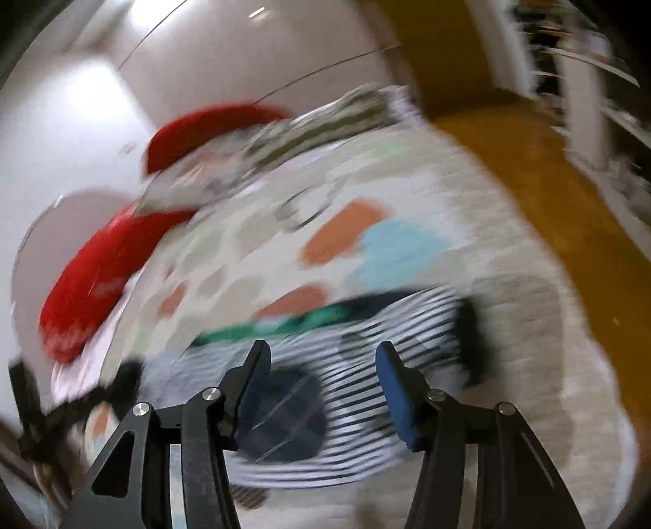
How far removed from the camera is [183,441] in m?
0.051

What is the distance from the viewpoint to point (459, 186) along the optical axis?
241 mm

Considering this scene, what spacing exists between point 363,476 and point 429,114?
2.785 meters

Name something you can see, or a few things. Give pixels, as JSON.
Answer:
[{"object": "pants", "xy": [366, 374]}]

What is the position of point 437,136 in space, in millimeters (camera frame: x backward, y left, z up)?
(-379, -220, 273)

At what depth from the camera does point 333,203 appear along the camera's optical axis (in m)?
0.337

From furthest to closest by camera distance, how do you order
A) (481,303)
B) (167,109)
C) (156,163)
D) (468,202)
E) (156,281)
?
(167,109) → (156,163) → (156,281) → (468,202) → (481,303)

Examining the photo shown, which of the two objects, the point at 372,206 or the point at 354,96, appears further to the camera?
the point at 354,96

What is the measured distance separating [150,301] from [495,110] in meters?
2.902

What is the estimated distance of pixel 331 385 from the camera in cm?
17.0

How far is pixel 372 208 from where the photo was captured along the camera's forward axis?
28.2cm

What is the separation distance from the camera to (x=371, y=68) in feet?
4.480

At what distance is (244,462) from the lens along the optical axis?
15.6 centimetres

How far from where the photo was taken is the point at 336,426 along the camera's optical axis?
15.0cm

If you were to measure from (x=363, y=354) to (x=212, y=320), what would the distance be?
8.63 inches

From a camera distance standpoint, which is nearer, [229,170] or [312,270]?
[312,270]

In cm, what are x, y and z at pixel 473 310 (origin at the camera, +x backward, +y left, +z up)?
(-16.0, -11.3, -2.2)

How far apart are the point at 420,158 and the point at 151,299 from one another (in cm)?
59.8
